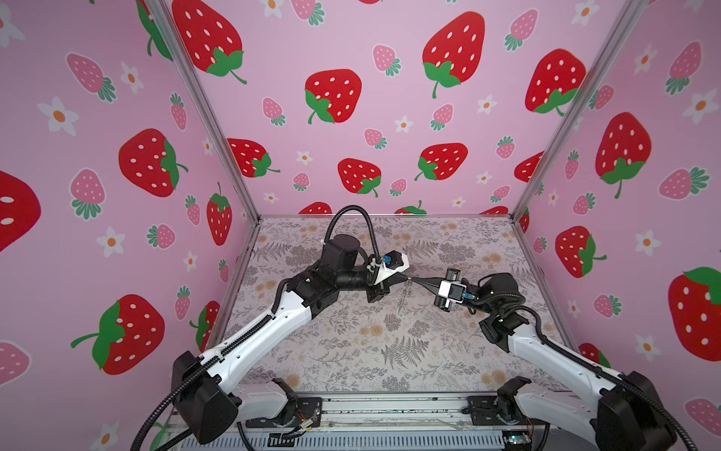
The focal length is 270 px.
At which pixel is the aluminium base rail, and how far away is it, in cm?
(364, 413), 76.7 cm
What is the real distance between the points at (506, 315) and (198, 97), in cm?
106.2
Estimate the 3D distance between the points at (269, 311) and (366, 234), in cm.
72.8
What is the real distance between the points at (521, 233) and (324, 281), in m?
1.046
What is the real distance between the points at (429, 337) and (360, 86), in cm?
83.2
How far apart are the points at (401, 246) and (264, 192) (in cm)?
63.1
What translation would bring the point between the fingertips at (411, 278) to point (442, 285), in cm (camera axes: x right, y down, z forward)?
5.1, 0.2, -10.2
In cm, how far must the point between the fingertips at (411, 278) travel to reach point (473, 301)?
16.3
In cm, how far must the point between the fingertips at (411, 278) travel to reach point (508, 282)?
21.4
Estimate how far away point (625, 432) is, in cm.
39.8
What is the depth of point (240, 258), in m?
1.155
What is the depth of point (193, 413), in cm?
40.5
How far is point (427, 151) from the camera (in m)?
1.038
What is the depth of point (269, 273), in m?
1.056
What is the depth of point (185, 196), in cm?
82.0
